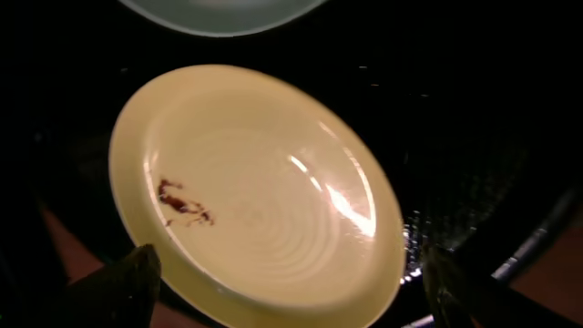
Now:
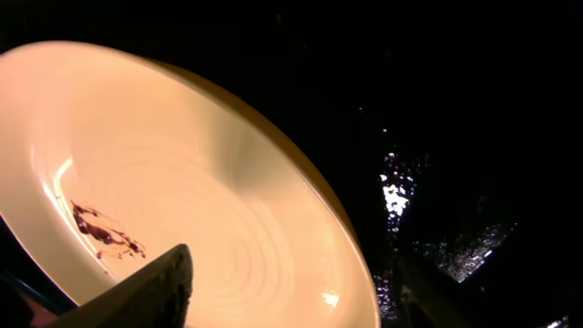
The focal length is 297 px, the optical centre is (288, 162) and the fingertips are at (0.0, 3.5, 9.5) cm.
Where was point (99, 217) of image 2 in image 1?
[183, 190]
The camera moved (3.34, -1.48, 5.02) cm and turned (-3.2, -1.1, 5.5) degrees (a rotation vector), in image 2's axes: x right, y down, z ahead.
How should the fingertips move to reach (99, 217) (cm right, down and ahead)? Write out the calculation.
Same point in image 1: (183, 190)
Lens distortion: small
Without the rotation = (183, 190) rotated by (3.2, 1.1, -5.5) degrees = (192, 183)
Parallax in x = 192 − 99 = 93 px
Pixels from centre = 192 − 288 = -96 px
Depth = (focal length × move right − pixels from centre × move ahead) / parallax = (297 × 3.34 − (-96) × 5.02) / 93 = (991.98 − (-481.92)) / 93 = 1473.9 / 93 = 15.8 cm
Right of the camera = (x − centre x) × depth / focal length = (99 − 288) × 15.8 / 297 = -10.1 cm
Down from the camera = (y − centre y) × depth / focal length = (217 − 162) × 15.8 / 297 = 2.9 cm
From the fingertips = (right, down, depth) − fingertips = (-10.1, 2.9, 15.8) − (0.0, 3.5, 9.5) = (-10.1, -0.6, 6.3) cm
Would closing now pinch that exact spot? no
